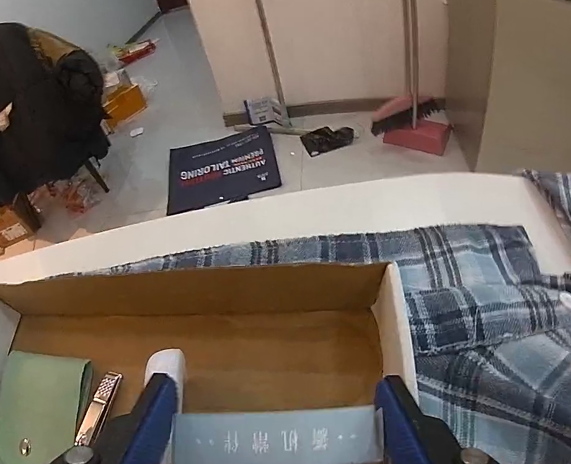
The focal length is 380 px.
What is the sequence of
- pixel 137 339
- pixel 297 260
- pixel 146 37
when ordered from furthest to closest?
1. pixel 146 37
2. pixel 297 260
3. pixel 137 339

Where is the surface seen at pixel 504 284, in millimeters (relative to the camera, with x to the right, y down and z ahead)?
(113, 23, 171)

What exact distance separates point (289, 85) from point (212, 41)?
1.179 ft

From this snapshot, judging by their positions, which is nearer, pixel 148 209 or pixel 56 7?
pixel 148 209

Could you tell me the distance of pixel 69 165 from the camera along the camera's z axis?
1211 mm

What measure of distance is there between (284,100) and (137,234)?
1.404 metres

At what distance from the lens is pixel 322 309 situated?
0.178 m

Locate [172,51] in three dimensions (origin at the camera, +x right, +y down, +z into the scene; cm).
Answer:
(-83.0, -138.3, 256.6)

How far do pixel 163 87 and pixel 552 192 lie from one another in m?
2.285

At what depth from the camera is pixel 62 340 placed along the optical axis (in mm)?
192

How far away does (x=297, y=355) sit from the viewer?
0.170 m

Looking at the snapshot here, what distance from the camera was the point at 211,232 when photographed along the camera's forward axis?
24.3 centimetres

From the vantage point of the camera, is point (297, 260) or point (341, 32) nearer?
point (297, 260)

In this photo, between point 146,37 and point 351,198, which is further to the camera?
point 146,37

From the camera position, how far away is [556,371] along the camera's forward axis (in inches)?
4.96

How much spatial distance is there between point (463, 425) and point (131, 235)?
237 mm

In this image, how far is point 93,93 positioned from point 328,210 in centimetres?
118.4

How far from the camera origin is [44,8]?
1.874 m

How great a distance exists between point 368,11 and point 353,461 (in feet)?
4.734

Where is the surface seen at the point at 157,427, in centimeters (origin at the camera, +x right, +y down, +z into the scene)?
(-3.5, 5.3, 9.0)

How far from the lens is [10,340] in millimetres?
194

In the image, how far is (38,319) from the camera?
20.4 centimetres

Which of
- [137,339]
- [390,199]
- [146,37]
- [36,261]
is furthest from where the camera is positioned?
[146,37]
